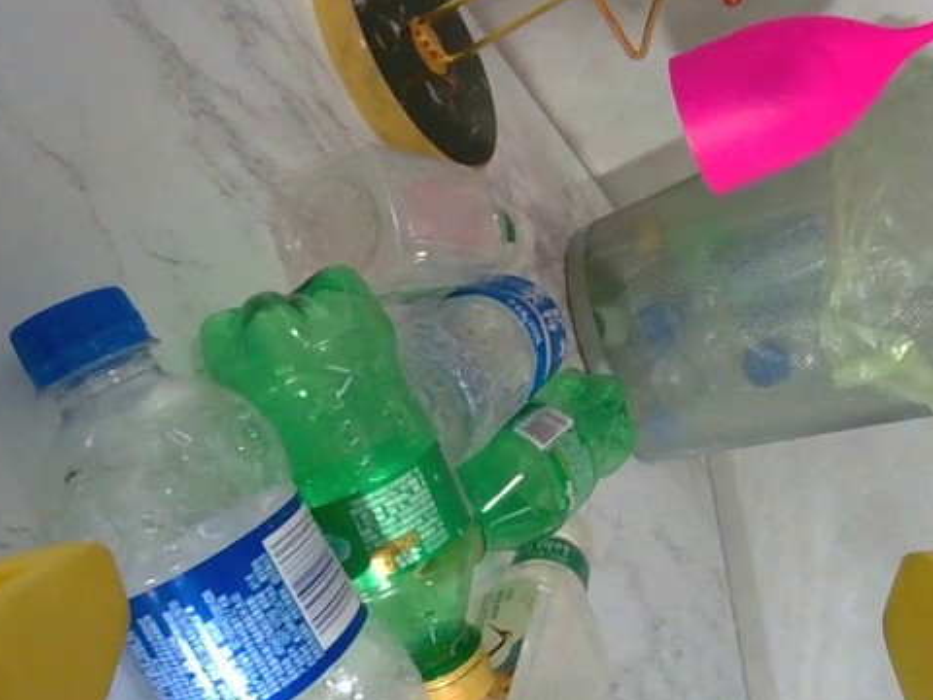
how far forward along the approach axis is the green bottle at (364, 452) relative to the finger tips
roughly 0.123m
Say whether the arm needs to shift left or right to align with the blue-capped bottle at (170, 510).
left
If I wanted my jaws lined up with the green bottle at (364, 452), how far would I slide sideways?
0.045m to the left
What is the remaining forward travel for the fingers to reach the blue-capped bottle at (170, 510)?
roughly 0.068m
